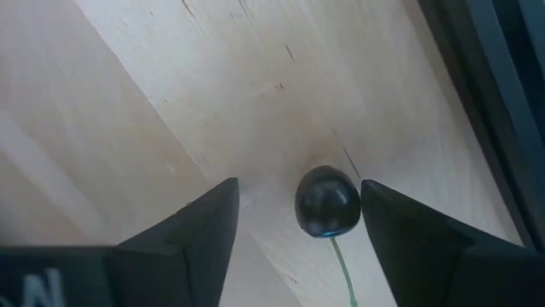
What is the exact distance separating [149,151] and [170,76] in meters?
0.03

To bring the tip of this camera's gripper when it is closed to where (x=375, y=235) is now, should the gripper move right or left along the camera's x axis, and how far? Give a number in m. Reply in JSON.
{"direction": "right", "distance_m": 0.025}

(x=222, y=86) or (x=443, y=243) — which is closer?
(x=443, y=243)

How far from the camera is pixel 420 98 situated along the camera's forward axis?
0.337 ft

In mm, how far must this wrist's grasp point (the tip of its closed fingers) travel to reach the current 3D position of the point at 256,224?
22

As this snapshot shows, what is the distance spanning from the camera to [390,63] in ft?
0.33

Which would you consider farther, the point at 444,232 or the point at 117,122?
the point at 117,122

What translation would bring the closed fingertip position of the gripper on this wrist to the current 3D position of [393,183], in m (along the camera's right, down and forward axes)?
(0.039, -0.006, 0.003)

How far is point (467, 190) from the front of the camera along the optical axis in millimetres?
112

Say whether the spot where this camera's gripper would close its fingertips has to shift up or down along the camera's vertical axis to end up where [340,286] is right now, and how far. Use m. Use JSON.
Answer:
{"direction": "down", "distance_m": 0.042}

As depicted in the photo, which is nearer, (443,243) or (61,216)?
(443,243)

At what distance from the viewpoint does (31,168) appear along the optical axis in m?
0.11

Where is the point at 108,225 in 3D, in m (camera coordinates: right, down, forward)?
(-0.070, 0.031, 0.116)

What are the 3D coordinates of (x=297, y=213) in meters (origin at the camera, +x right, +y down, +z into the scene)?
(0.009, 0.022, 0.102)

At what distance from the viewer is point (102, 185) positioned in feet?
0.36

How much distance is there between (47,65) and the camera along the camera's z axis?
9.8 cm

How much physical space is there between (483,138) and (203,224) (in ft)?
0.34

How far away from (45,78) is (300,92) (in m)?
0.09

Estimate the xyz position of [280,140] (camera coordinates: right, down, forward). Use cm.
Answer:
(0.3, -0.5, 10.7)

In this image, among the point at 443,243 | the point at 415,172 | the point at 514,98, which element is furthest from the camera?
the point at 415,172

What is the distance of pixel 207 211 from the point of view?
0.08 metres

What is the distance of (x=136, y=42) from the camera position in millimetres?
97

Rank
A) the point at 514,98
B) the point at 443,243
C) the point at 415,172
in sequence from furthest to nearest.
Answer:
1. the point at 415,172
2. the point at 514,98
3. the point at 443,243

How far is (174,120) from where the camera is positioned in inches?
4.12

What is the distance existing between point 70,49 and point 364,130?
11.1 centimetres
